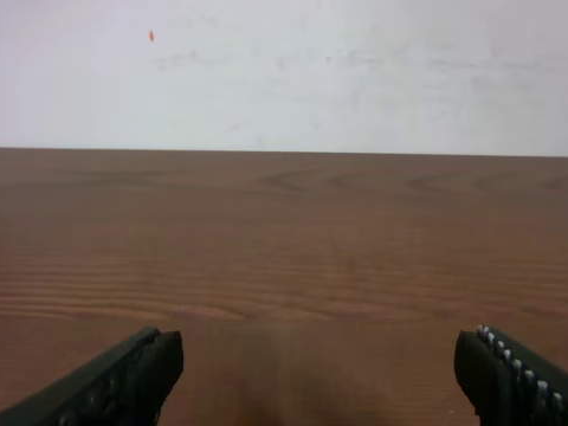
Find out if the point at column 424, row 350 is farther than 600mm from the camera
no
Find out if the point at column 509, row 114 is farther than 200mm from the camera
yes
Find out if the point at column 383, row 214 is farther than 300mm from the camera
yes
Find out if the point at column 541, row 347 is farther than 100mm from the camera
yes
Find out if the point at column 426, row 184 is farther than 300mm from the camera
yes
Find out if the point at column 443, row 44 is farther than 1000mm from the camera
no
